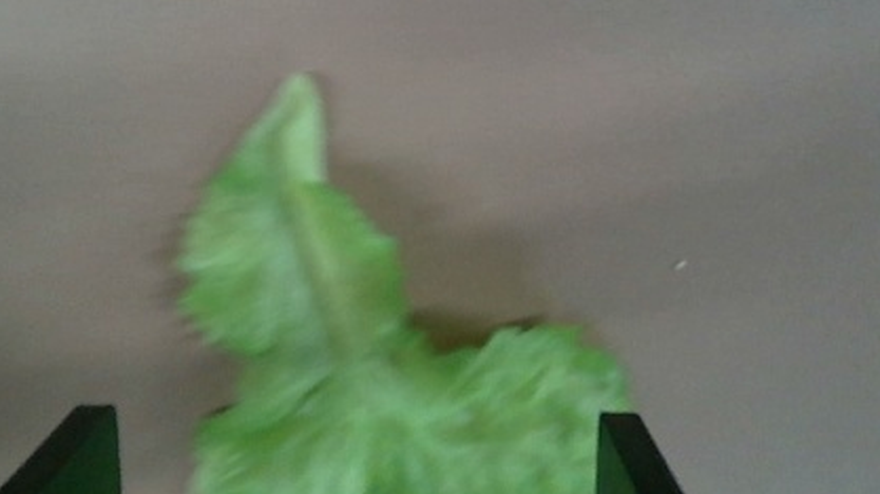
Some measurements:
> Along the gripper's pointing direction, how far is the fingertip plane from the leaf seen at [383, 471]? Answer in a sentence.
The gripper's remaining advance to be level with the leaf seen at [383, 471] is 0.062 m.
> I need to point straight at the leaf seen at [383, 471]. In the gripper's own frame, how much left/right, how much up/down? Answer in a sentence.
To line the gripper up with the leaf seen at [383, 471] in its own frame, it should move 0.001 m right and 0.044 m down.
